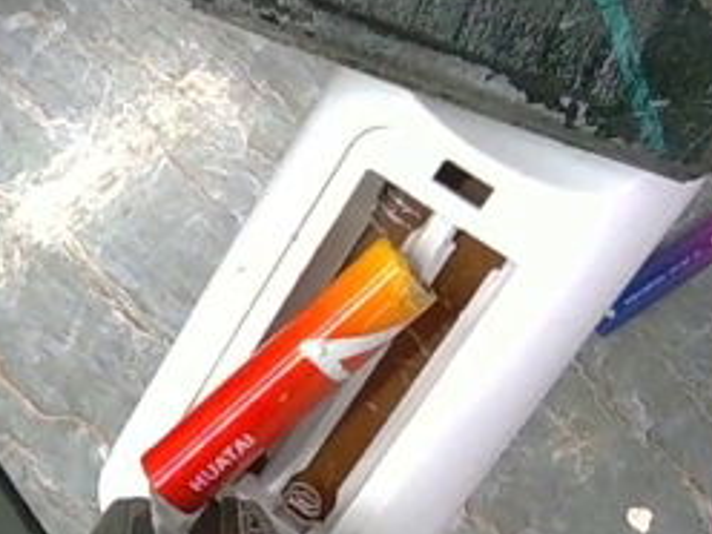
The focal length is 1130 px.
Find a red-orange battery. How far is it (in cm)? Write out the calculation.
Position in the image: (371, 300)
Opposite edges: (162, 494), (409, 267)
Apparent span = √((409 − 162)² + (494 − 267)²) = 335 px
Actual span ≈ 4.3 cm
Depth = focal length × actual span / apparent span = 1130 × 4.3 / 335 = 14.5 cm
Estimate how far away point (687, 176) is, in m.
0.118
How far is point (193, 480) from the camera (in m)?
0.145
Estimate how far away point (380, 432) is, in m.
0.145
